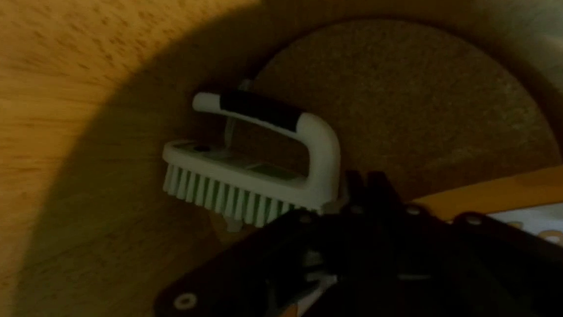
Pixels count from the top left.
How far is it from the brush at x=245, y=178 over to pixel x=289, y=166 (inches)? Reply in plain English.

The Euclidean distance from the brush at x=245, y=178 to pixel x=289, y=166 measures 1.2 in.

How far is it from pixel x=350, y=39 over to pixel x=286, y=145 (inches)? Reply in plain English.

The Euclidean distance from pixel x=350, y=39 to pixel x=286, y=145 measures 2.7 in.

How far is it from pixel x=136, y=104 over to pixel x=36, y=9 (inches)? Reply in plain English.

The Euclidean distance from pixel x=136, y=104 to pixel x=36, y=9 measures 2.6 in.

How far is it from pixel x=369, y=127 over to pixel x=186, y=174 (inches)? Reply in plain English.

The Euclidean distance from pixel x=369, y=127 to pixel x=186, y=174 measures 4.2 in.

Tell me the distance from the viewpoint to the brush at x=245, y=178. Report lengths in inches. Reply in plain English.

Seen from the camera, the brush at x=245, y=178 lies at a depth of 7.6 in.

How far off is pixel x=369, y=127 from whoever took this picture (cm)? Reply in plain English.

The distance from the camera to pixel x=369, y=127 is 18.2 cm.

